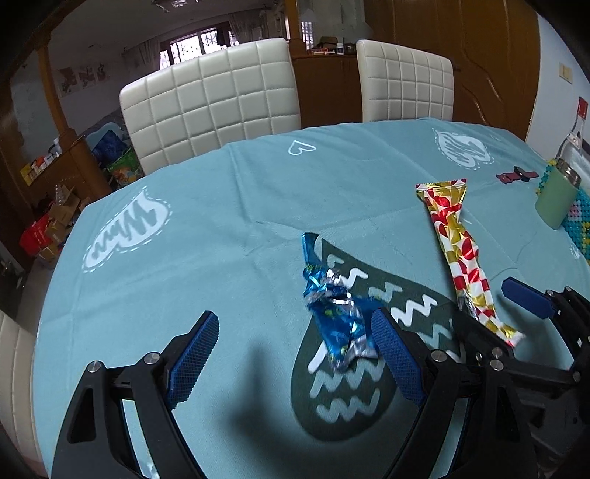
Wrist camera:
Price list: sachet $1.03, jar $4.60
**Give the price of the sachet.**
$1.03

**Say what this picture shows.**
A black gripper with blue pads reaches over a table with a light blue cloth, where a shiny blue wrapper and a patterned red and gold wrapper lie.

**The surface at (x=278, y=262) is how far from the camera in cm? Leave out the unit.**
19.1

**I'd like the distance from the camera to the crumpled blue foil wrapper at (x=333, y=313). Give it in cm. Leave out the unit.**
13.4

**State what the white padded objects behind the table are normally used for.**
They are chairs, which are used for sitting on.

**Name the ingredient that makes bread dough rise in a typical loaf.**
Yeast

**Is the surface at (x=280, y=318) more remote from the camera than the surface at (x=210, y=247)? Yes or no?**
No

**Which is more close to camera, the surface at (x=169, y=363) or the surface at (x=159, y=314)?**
surface at (x=169, y=363)

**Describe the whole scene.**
The view is of an indoor room with a table covered by a light blue cloth decorated with leaf and heart designs. Two shiny wrappers lie on the cloth, a green bottle stands at the right, and black gripper parts with blue pads come in from the bottom and right. Behind the table are white padded chairs, wooden furniture and a window.

